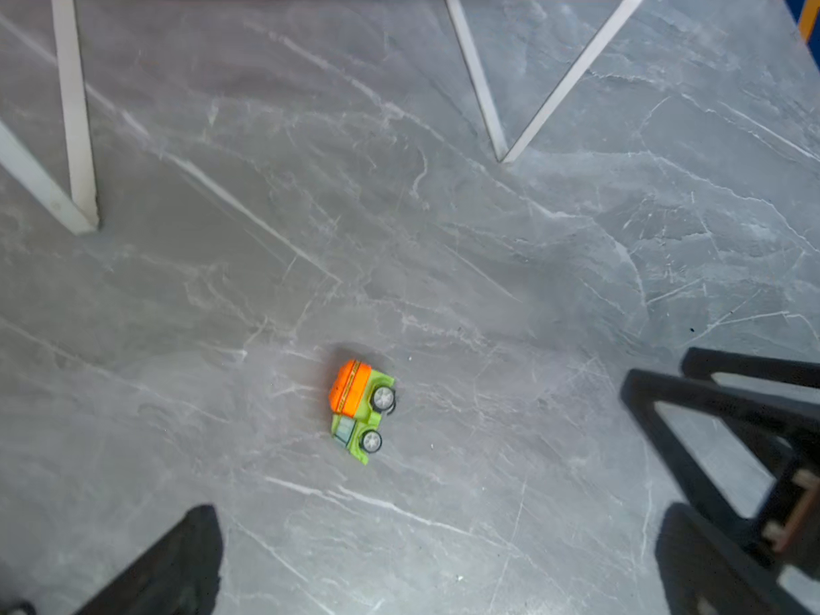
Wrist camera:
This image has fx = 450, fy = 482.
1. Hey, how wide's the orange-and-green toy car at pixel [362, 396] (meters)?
approx. 0.030 m
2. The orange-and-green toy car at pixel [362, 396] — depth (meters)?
approx. 0.253 m
